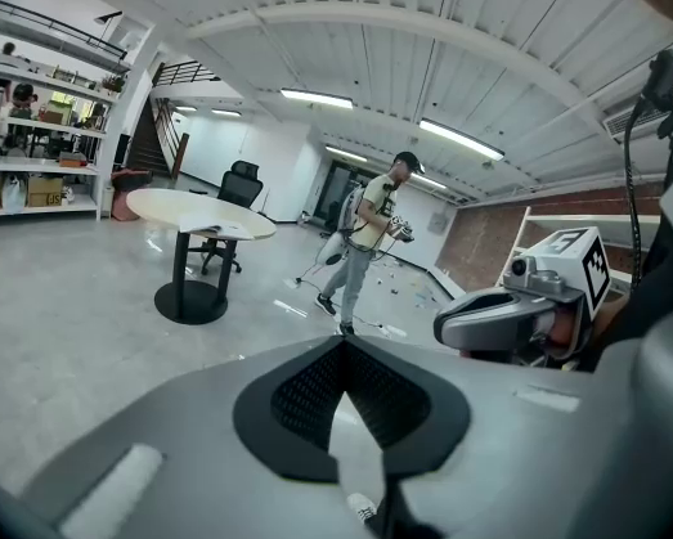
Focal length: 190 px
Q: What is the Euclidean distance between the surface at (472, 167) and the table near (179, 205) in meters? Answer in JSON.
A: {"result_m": 4.7}
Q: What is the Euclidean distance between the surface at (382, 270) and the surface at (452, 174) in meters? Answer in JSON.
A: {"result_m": 3.0}
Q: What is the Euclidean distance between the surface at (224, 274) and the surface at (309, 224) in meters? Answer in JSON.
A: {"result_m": 4.3}
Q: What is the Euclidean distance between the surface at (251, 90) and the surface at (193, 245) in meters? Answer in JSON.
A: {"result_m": 3.5}
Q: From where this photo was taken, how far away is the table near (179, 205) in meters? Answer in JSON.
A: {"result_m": 0.9}
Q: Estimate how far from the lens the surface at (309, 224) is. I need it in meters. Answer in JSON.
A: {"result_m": 5.5}
